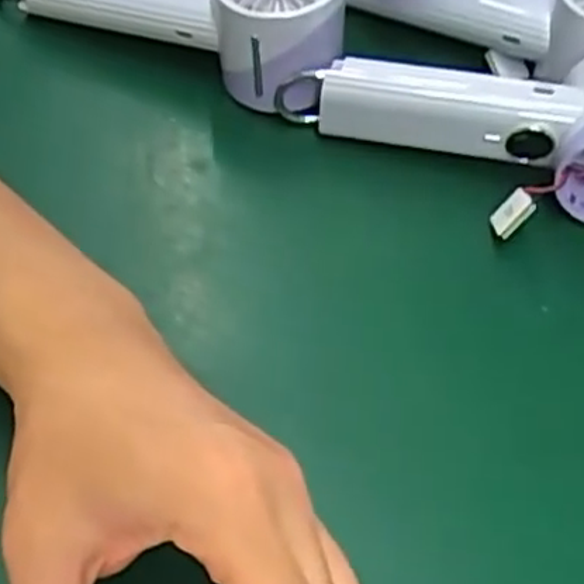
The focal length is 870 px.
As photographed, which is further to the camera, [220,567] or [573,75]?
[573,75]

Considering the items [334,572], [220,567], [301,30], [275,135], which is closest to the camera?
[220,567]

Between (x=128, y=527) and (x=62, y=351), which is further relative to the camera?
(x=62, y=351)

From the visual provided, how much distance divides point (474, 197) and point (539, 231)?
0.112 feet

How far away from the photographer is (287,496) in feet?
0.827

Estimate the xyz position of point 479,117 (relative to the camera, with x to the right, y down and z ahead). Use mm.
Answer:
(86, -81, 410)

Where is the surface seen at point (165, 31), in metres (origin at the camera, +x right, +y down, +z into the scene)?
(-0.065, -0.134, 0.442)

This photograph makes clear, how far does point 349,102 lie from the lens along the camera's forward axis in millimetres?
411

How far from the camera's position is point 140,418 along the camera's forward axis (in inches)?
9.86

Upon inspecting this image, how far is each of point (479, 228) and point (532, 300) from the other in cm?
4.2

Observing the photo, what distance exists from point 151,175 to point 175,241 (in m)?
0.039

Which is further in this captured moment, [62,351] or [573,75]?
[573,75]

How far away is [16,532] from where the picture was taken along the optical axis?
0.826 ft

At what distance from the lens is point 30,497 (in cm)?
25.4

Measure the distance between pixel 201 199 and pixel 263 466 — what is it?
7.99 inches

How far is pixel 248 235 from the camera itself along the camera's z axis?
424 millimetres

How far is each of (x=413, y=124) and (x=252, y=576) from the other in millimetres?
252

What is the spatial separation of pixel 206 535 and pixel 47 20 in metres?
0.334

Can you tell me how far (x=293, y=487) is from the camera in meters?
0.261

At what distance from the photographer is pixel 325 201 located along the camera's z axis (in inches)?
17.39

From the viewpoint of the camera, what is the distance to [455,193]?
0.431 metres

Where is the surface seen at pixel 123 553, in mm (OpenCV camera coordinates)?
(-50, 77, 250)

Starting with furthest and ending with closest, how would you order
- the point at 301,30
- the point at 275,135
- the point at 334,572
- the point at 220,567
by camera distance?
the point at 275,135 → the point at 301,30 → the point at 334,572 → the point at 220,567
